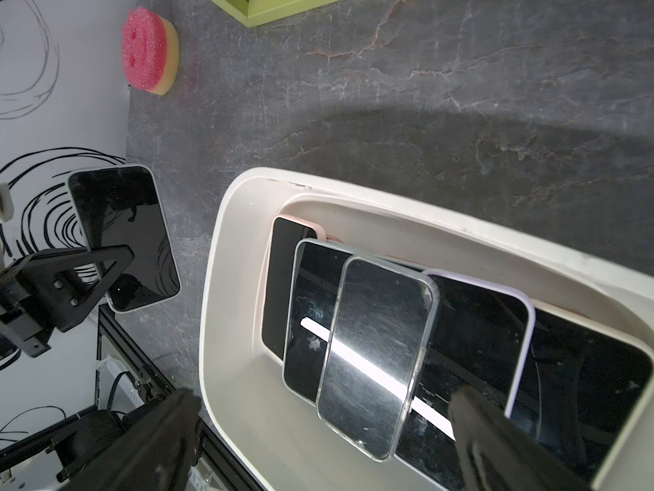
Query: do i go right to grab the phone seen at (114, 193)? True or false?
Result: False.
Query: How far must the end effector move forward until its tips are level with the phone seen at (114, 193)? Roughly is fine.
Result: 0.22 meters.
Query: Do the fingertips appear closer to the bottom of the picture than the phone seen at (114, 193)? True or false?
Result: True.
